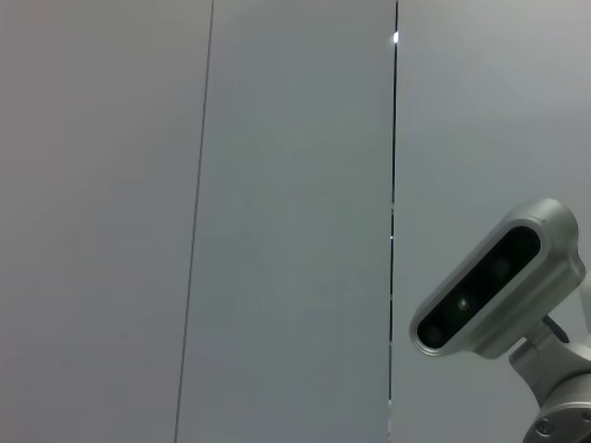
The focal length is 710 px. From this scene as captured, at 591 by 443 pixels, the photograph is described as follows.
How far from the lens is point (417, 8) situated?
3.134 ft

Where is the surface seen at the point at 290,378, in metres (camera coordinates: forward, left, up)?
(0.738, 0.005, -0.164)

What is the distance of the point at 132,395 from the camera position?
0.575m

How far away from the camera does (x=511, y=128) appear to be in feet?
2.834

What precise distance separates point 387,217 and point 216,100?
0.314 m

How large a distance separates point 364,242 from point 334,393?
0.612ft

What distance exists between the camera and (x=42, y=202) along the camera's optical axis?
52.8 cm

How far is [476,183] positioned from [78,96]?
1.641 ft

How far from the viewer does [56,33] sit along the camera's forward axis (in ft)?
1.812

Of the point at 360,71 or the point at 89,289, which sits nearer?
the point at 89,289

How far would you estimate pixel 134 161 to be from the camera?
0.601 metres

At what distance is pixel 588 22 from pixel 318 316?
18.19 inches

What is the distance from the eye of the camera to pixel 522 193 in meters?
0.845

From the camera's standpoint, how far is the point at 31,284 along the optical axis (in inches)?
20.23

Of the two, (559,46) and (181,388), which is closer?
(181,388)

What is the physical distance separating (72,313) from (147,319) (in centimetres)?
7.3

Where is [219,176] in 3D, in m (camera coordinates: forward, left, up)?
(0.682, 0.073, 0.043)

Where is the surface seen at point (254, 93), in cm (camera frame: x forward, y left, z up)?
(73.3, 4.2, 13.0)

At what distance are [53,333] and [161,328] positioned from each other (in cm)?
10.5

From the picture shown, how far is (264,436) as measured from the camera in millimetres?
698

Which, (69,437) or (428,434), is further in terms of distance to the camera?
(428,434)
